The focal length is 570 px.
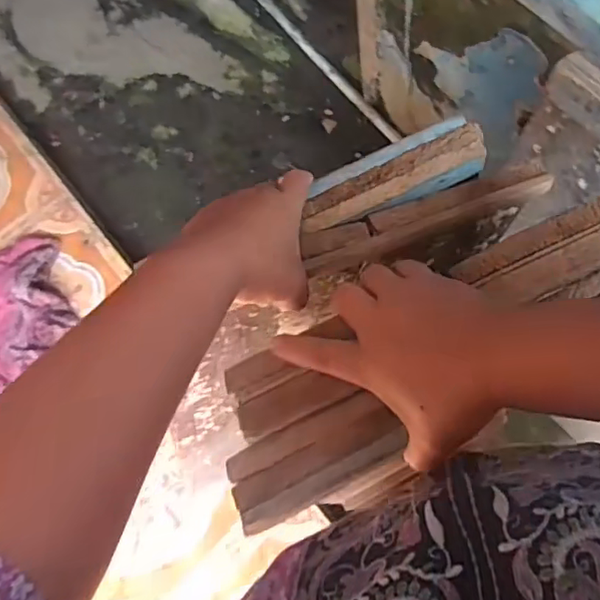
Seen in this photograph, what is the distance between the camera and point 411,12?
2.907 feet

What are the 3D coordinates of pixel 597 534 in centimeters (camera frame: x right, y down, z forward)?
(10.6, 7.9, 21.2)

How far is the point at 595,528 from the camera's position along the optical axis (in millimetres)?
214

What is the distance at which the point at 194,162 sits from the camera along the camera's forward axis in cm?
148.5

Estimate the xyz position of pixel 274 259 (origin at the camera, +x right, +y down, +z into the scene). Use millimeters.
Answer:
(-13, -32, 383)

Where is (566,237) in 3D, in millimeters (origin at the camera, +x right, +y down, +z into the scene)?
(184, -43, 370)

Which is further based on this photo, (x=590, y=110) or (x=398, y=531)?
(x=590, y=110)

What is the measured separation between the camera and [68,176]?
148.0 centimetres

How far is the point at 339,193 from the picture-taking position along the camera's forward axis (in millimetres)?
435

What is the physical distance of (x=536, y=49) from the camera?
2.301 feet

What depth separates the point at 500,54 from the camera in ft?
2.587

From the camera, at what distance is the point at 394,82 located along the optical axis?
116.8cm

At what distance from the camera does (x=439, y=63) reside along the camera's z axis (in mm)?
976

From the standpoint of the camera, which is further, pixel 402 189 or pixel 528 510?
pixel 402 189

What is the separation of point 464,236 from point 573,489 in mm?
319

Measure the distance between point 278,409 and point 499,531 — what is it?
0.181 meters

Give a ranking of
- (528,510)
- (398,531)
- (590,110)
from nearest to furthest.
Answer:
(528,510)
(398,531)
(590,110)

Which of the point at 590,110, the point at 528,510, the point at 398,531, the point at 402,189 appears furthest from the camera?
the point at 590,110

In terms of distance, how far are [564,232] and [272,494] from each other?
24.7cm

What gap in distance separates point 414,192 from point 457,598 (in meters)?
0.274

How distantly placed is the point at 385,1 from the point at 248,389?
32.06 inches

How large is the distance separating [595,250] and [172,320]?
0.266 meters
